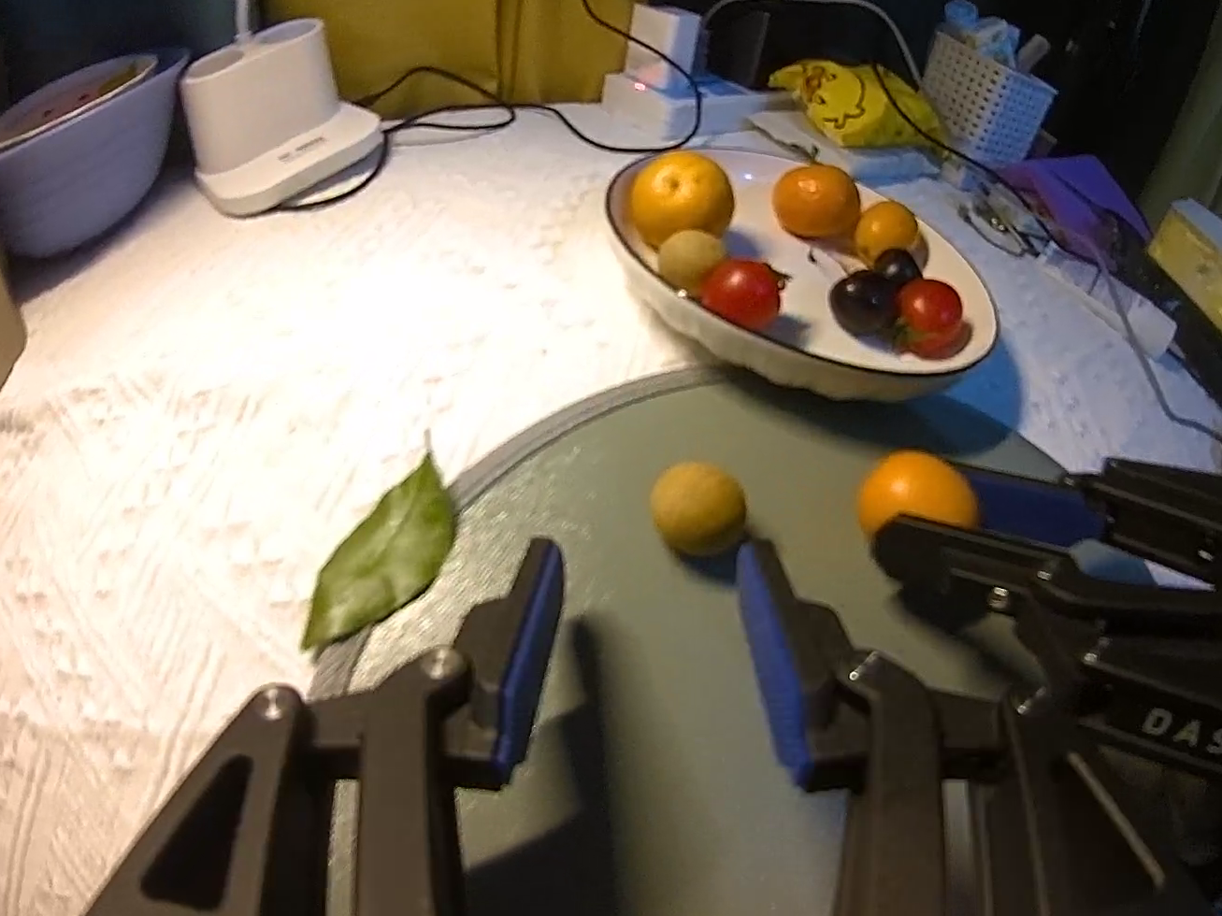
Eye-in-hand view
What's the distance to the white plate @ x=808, y=353 from the camera position? Roughly is fine.

0.17 metres

Could a parallel gripper set to 0.01 metres close around the yellow-green fruit @ x=698, y=509? (yes/no)

No

Of the two, the red tomato @ x=740, y=290 and the yellow-green fruit @ x=698, y=509, which is closest to the camera?

The yellow-green fruit

How far is the green leaf @ x=397, y=547 from where the picture was taken? Roughly is fine.

0.14 metres

